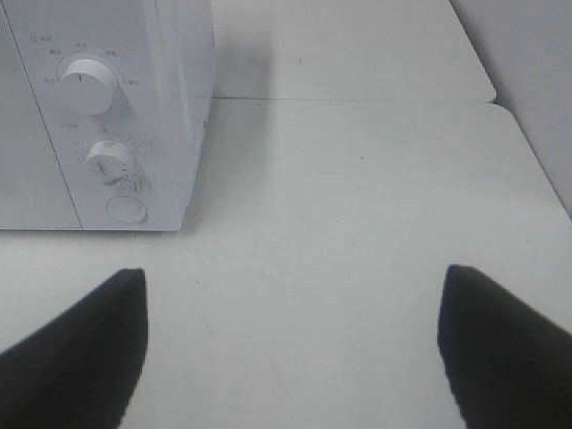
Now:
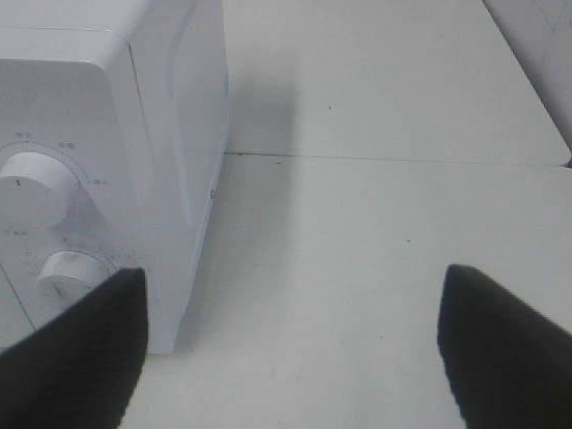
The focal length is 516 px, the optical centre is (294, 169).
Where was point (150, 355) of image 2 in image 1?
[163, 236]
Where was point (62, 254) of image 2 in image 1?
[103, 142]
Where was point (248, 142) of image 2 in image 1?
[232, 88]
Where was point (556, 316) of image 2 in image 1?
[472, 205]
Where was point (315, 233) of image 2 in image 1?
[288, 154]
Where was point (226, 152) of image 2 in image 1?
[214, 97]
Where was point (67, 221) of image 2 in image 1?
[108, 114]
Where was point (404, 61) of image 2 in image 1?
[365, 23]
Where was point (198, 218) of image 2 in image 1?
[195, 136]
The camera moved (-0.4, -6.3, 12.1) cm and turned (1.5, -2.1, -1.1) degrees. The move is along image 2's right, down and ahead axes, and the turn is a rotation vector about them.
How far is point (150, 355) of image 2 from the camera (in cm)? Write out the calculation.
In image 1: (163, 236)
Lens distortion: small
With the camera's turn undone = (163, 236) rotated by (-1.5, 2.1, 1.1) degrees = (181, 247)
Parallax in y = 247 - 355 = -108 px
Pixels from centre = 247 - 169 = 78 px
Depth = (focal length × move down - pixels from centre × move ahead) / parallax = (516 × (-6.3) - 78 × 12.1) / (-108) = (-3250.8 - 943.8) / (-108) = -4194.6 / (-108) = 38.8 cm
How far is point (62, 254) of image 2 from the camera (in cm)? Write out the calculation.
In image 1: (103, 142)
Lens distortion: small
With the camera's turn undone = (103, 142) rotated by (-1.5, 2.1, 1.1) degrees = (125, 152)
Parallax in y = 152 - 254 = -102 px
Pixels from centre = 152 - 169 = -17 px
Depth = (focal length × move down - pixels from centre × move ahead) / parallax = (516 × (-6.3) - (-17) × 12.1) / (-102) = (-3250.8 - (-205.7)) / (-102) = -3045.1 / (-102) = 29.9 cm
